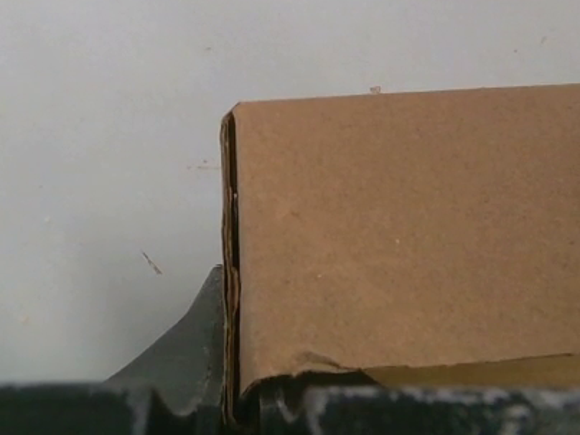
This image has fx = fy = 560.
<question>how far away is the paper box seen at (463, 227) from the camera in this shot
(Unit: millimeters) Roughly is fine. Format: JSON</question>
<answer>{"answer_mm": 90}</answer>
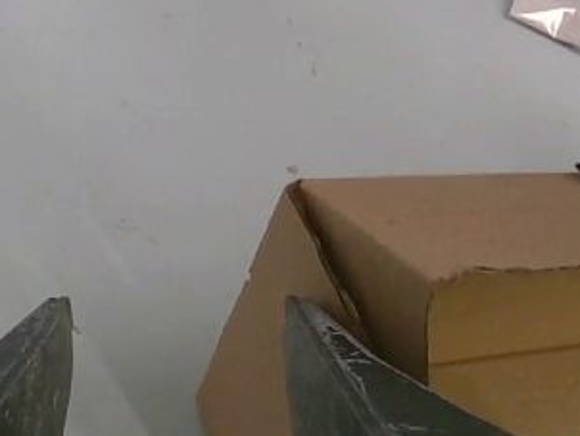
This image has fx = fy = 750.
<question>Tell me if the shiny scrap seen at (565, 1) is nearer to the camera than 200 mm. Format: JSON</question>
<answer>{"answer": false}</answer>
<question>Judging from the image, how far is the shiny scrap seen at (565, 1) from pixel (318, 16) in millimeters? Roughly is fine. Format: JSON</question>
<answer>{"answer_mm": 150}</answer>
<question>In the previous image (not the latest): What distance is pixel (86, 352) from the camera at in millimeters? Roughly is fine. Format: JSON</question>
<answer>{"answer_mm": 166}</answer>
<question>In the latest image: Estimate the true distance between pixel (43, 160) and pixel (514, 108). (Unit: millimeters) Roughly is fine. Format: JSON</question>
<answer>{"answer_mm": 215}</answer>
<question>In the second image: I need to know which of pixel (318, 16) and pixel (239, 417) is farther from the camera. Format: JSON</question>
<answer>{"answer": "pixel (318, 16)"}</answer>
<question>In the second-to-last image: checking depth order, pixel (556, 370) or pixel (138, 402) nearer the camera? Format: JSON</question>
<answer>{"answer": "pixel (138, 402)"}</answer>
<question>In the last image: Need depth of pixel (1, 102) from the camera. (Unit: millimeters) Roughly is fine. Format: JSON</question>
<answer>{"answer_mm": 254}</answer>
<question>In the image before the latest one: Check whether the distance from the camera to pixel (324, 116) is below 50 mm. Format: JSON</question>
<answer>{"answer": false}</answer>
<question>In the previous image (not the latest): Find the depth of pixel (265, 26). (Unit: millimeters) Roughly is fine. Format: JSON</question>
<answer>{"answer_mm": 226}</answer>
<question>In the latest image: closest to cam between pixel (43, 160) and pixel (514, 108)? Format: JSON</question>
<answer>{"answer": "pixel (43, 160)"}</answer>
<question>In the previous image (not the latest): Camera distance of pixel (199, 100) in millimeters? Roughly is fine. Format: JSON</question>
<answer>{"answer_mm": 208}</answer>
